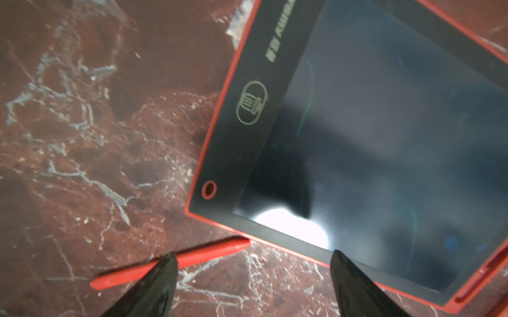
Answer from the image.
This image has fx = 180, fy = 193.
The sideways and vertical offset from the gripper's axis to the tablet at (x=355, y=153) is 0.058 m right and 0.045 m up.
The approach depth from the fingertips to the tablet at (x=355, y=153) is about 0.029 m.
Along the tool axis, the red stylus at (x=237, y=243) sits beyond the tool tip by 0.018 m.
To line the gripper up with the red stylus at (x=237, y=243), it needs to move 0.011 m left.
